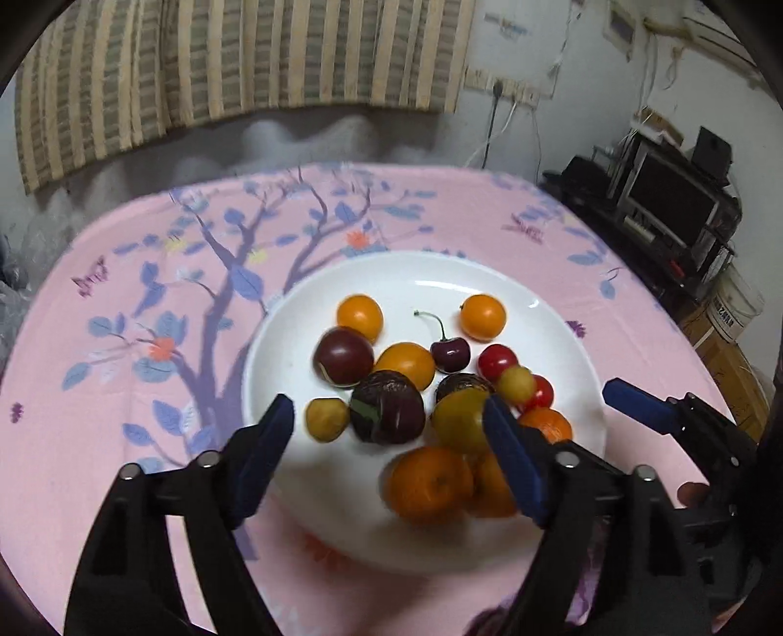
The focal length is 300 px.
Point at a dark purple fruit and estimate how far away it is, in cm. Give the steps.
Location: (387, 414)
Edge pixels: (349, 410), (424, 405)
Span in the image = √((424 − 349)² + (410 − 405)²) = 75 px
Actual span ≈ 4.2 cm
Depth = focal length × actual span ÷ span in the image = 300 × 4.2 ÷ 75 = 16.8 cm
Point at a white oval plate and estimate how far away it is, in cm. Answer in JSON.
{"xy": [553, 313], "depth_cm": 24.2}
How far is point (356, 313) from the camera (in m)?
0.213
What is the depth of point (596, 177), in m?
0.821
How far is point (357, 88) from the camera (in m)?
0.651
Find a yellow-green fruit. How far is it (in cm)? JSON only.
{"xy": [515, 384], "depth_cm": 17.2}
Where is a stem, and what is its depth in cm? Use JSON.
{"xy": [443, 328], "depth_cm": 25.0}
